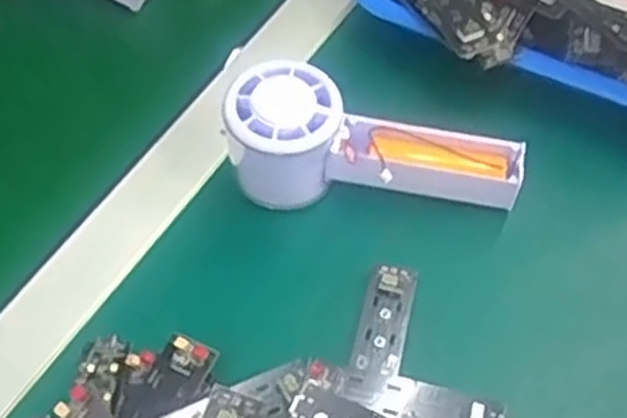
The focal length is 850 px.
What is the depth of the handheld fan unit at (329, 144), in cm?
42.9
